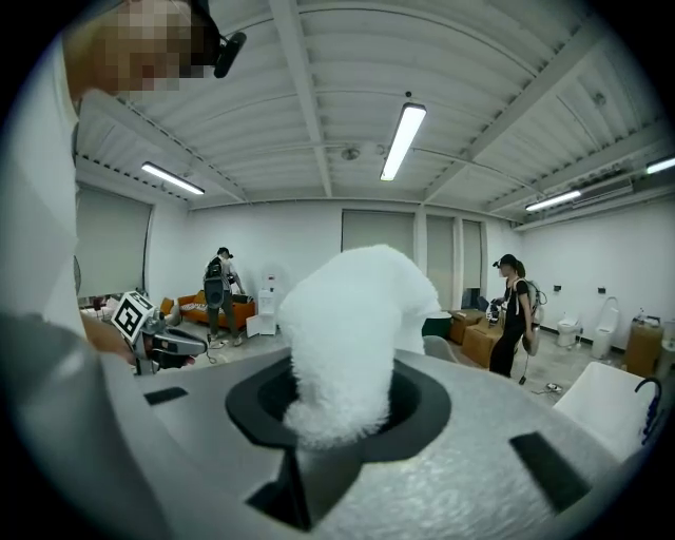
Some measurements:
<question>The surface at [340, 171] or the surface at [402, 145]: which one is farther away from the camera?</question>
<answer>surface at [340, 171]</answer>
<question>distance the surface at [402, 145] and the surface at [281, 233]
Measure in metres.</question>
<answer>2.70</answer>
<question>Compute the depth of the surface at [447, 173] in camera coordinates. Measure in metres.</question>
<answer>1.96</answer>
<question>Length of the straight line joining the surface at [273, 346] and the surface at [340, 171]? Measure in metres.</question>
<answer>3.07</answer>
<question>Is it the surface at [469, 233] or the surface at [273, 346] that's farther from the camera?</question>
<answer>surface at [469, 233]</answer>
